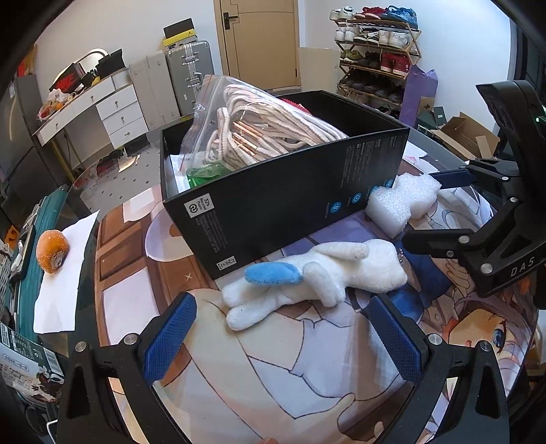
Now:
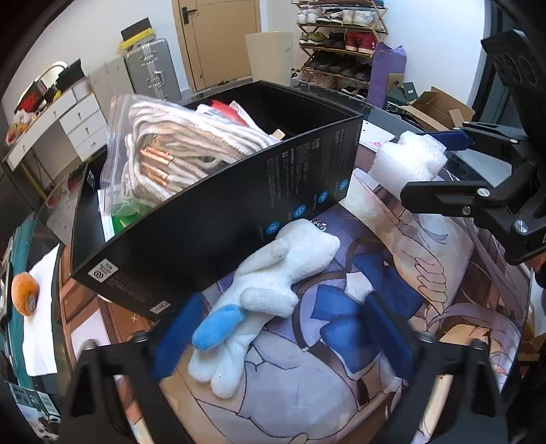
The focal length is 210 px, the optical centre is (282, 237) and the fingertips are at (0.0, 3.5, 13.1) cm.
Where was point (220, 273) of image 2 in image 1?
[285, 241]
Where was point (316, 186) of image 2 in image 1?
[372, 179]
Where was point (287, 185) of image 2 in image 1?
[354, 172]
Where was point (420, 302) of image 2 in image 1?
[448, 285]
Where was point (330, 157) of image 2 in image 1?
[385, 158]
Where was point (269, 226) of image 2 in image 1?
[333, 205]
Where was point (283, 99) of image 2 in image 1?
[342, 107]
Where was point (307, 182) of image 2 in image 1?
[367, 174]
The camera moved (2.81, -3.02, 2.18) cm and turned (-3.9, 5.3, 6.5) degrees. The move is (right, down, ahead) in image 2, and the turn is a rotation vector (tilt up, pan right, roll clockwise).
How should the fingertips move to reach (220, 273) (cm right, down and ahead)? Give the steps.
Match in image 1: (285, 241)
Lens distortion: small
With the camera's turn undone = (285, 241) rotated by (3.9, -5.3, -6.5) degrees = (265, 227)
Disparity in y = 227 − 273 = -46 px
Pixels from centre = 227 − 237 = -10 px
Depth = (focal length × move down − pixels from centre × move ahead) ÷ disparity = (210 × (-3.02) − (-10) × 2.18) ÷ (-46) = (-634.2 − (-21.8)) ÷ (-46) = -612.4 ÷ (-46) = 13.3 cm
Right of the camera ≈ -4.1 cm
Down from the camera ≈ 2.4 cm
From the fingertips = (right, down, depth) − fingertips = (-4.1, 2.4, 13.3) − (0.0, 3.5, 13.1) = (-4.1, -1.1, 0.2) cm
Between the fingers? maybe
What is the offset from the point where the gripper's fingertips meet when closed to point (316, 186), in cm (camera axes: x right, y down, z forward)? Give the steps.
Match in image 1: (372, 179)
Lens distortion: too large to triangulate
Estimated depth ≈ 13.0 cm
Right of the camera ≈ 2.2 cm
Down from the camera ≈ -3.3 cm
From the fingertips = (right, down, depth) − fingertips = (2.2, -3.3, 13.0) − (0.0, 3.5, 13.1) = (2.2, -6.8, -0.1) cm
Between the fingers? no
